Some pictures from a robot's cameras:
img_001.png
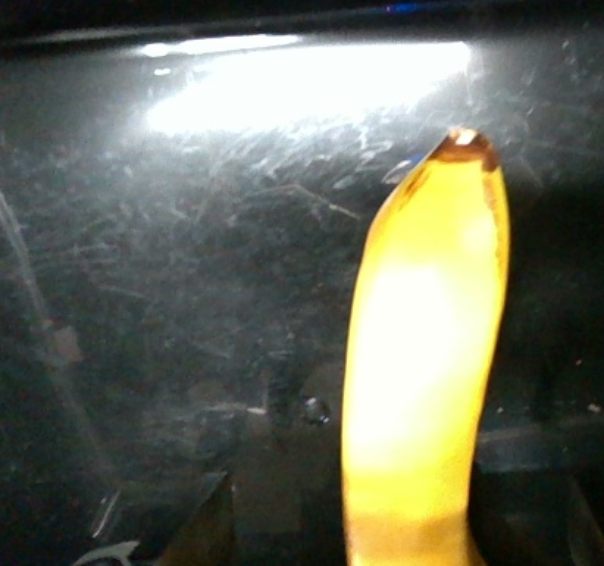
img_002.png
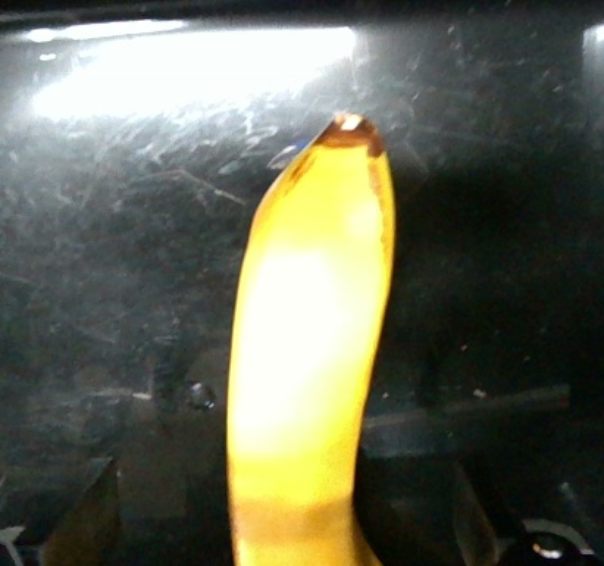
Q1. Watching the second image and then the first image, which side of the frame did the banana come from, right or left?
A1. Left.

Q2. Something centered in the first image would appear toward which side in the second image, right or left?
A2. Left.

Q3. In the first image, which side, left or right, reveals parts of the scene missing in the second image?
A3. Left.

